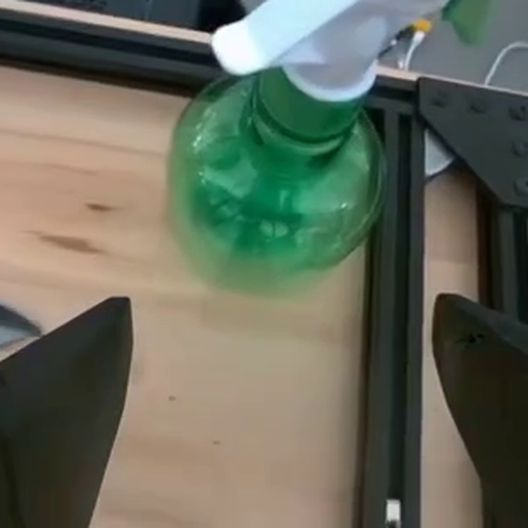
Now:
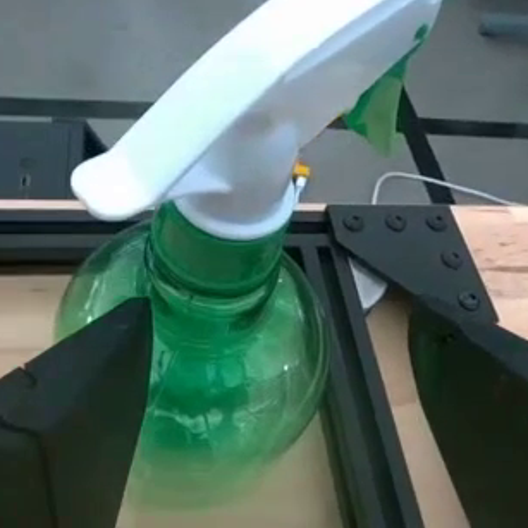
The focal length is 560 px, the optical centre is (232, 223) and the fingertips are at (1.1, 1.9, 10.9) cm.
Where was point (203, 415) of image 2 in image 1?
[272, 225]
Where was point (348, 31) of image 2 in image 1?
out of view
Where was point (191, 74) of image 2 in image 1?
out of view
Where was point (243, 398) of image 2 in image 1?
[305, 220]
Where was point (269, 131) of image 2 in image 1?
[366, 22]
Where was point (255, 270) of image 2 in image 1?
[333, 126]
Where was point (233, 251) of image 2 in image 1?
[318, 109]
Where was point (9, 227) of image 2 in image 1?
[140, 49]
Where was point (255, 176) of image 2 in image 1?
[348, 54]
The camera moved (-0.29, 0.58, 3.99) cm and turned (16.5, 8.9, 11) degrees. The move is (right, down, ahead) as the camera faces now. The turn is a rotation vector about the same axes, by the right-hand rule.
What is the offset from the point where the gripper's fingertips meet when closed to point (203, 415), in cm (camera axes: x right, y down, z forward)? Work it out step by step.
Same point in image 1: (272, 225)
Lens distortion: small
With the camera's turn undone = (272, 225) rotated by (-16.5, -8.9, -11) degrees = (200, 391)
Shift in y = 391 - 415 = -24 px
Pixels from centre = 391 - 223 = 168 px
Depth = (focal length × move down - pixels from centre × move ahead) / shift = (560 × 0.58 - 168 × 3.99) / (-24) = (324.8 - 670.32) / (-24) = -345.52 / (-24) = 14.4 cm
Right of the camera = (x - centre x) × depth / focal length = (203 - 232) × 14.4 / 560 = -0.7 cm
Down from the camera = (y - centre y) × depth / focal length = (415 - 223) × 14.4 / 560 = 4.9 cm
From the fingertips = (right, down, depth) - fingertips = (-0.7, 4.9, 14.4) - (1.1, 1.9, 10.9) = (-1.8, 3.0, 3.5) cm
Between the fingers? no
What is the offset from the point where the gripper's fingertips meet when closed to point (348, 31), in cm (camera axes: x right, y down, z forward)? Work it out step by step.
Same point in image 1: out of view, so can't triangulate
Depth by eye ≈ 9.8 cm
Right of the camera = (x - centre x) × depth / focal length = (348 - 232) × 9.8 / 560 = 2.0 cm
Down from the camera = (y - centre y) × depth / focal length = (31 - 223) × 9.8 / 560 = -3.4 cm
From the fingertips = (right, down, depth) - fingertips = (2.0, -3.4, 9.8) - (1.1, 1.9, 10.9) = (0.9, -5.3, -1.1) cm
Between the fingers? no
